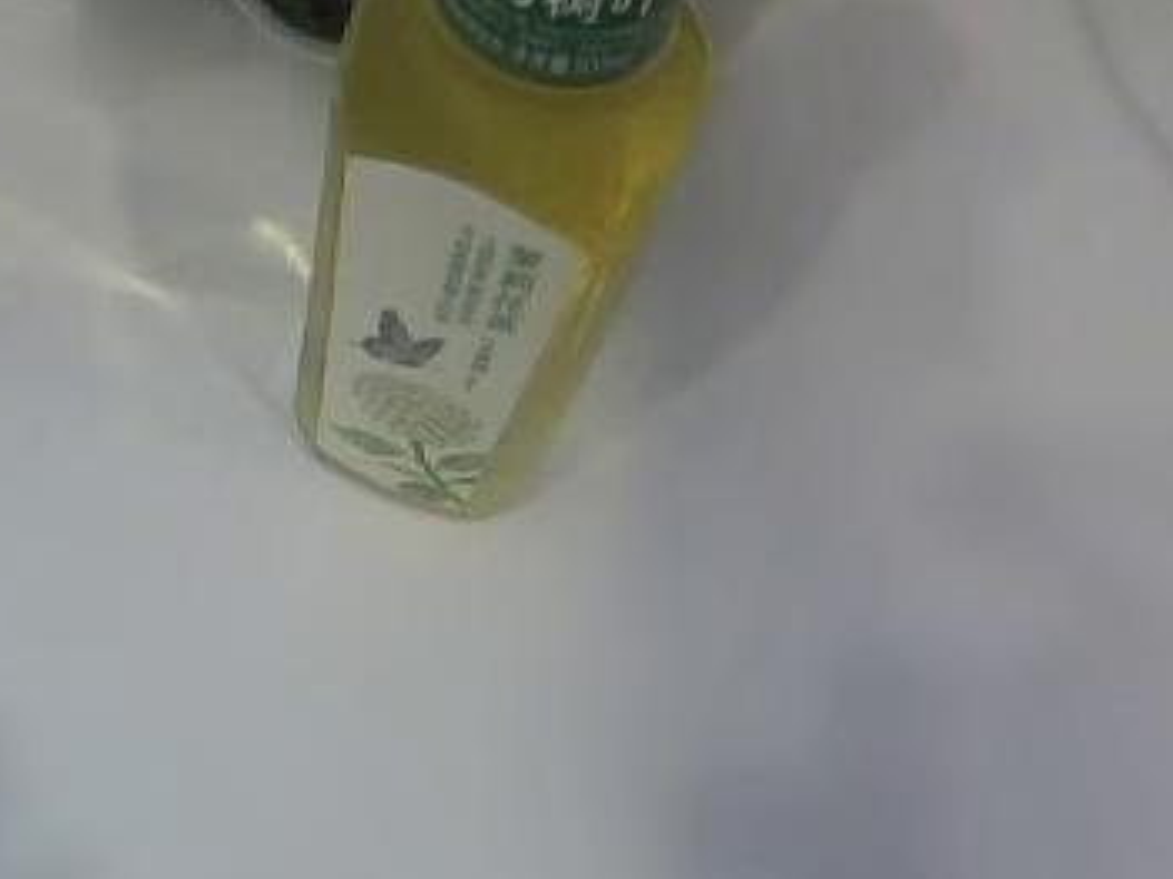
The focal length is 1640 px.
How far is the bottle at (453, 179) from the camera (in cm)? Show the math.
True span ≈ 5.8 cm
Endpoints: (325, 160), (655, 211)
Span in the image = sqrt((655 - 325)^2 + (211 - 160)^2) = 334 px
Depth = focal length * true span / span in the image = 1640 * 5.8 / 334 = 28.5 cm
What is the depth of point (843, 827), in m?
0.38
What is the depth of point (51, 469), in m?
0.38
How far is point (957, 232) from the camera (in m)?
0.45
